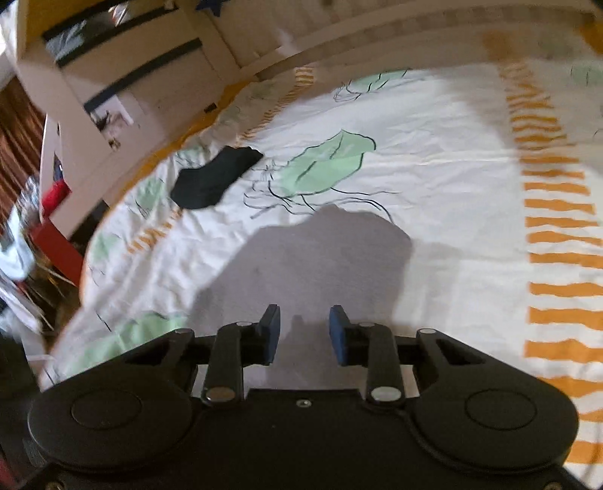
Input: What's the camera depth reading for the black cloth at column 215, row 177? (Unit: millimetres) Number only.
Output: 675
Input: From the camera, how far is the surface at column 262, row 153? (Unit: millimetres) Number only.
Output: 744
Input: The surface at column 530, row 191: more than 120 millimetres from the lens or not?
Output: yes
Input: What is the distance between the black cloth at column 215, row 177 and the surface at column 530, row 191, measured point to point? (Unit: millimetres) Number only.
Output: 664
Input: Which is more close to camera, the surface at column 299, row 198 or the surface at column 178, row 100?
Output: surface at column 299, row 198
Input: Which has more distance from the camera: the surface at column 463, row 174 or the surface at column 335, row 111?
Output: surface at column 335, row 111
